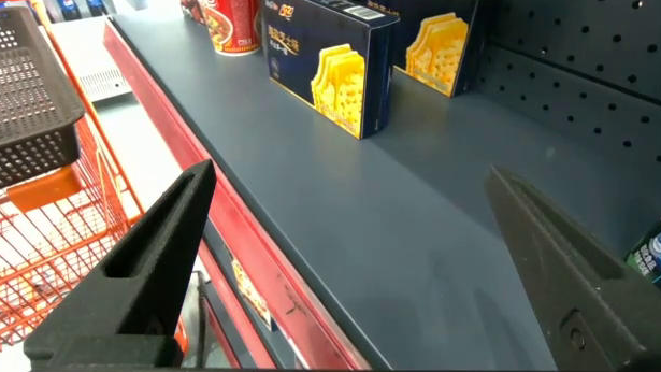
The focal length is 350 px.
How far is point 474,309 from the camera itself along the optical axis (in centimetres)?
21.6

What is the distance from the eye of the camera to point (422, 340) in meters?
0.203

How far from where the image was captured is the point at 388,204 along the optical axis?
0.276 metres

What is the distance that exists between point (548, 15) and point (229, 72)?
0.346 metres

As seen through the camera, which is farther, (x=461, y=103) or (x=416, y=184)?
(x=461, y=103)

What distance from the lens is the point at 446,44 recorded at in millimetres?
375

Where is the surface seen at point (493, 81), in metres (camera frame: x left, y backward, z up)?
(-0.177, -0.382, 0.114)

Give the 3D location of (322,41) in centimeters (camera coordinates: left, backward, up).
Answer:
(0.7, -31.9, 13.2)

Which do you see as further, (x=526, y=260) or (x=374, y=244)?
(x=374, y=244)

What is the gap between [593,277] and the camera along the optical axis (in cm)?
7.7

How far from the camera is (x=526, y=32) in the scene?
343 mm

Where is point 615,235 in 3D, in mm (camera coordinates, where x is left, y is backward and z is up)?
(-204, -254, -36)

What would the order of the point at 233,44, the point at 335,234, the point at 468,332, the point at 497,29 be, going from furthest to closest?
the point at 233,44
the point at 497,29
the point at 335,234
the point at 468,332

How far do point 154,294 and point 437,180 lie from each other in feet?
0.827

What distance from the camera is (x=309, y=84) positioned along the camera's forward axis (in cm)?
36.3

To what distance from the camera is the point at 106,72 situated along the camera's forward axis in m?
1.502

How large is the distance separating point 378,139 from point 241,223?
0.487ft

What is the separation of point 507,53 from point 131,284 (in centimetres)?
39.8

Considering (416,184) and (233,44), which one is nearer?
(416,184)

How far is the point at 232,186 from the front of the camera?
0.298m

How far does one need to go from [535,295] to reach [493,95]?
34.0 centimetres

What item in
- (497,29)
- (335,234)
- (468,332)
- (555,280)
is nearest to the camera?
(555,280)

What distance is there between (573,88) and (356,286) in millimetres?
276
